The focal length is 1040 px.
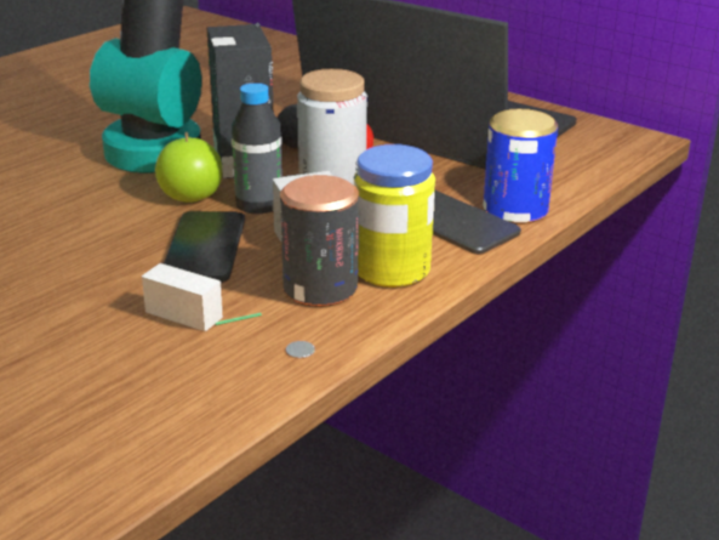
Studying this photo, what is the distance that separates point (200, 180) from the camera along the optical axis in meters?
1.164

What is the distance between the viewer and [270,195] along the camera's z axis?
117.1 centimetres

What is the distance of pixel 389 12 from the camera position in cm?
124.0

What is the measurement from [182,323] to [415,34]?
0.481m

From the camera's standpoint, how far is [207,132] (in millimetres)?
1386

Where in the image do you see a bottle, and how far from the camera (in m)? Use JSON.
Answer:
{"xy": [255, 151], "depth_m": 1.138}

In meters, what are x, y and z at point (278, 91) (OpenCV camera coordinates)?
(-0.120, -0.263, 1.526)

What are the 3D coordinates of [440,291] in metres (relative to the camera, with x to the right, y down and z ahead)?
(0.081, 0.022, 1.031)

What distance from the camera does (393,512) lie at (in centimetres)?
196.6

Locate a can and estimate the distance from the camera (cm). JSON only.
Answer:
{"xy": [319, 239], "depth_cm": 96.3}

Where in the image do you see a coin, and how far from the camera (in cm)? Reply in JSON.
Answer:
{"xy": [300, 350], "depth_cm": 93.6}

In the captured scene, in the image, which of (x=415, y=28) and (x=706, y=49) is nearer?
(x=415, y=28)

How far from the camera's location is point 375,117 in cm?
134.8

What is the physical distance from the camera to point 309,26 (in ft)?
4.356

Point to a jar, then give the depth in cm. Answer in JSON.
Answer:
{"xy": [331, 123], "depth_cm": 116.1}

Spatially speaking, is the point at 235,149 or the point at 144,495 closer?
the point at 144,495

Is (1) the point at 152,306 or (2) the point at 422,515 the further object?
(2) the point at 422,515

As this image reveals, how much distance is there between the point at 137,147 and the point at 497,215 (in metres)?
0.442

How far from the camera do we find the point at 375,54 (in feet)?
4.228

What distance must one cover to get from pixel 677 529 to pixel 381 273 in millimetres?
1175

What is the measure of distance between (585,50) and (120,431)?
92.9 cm
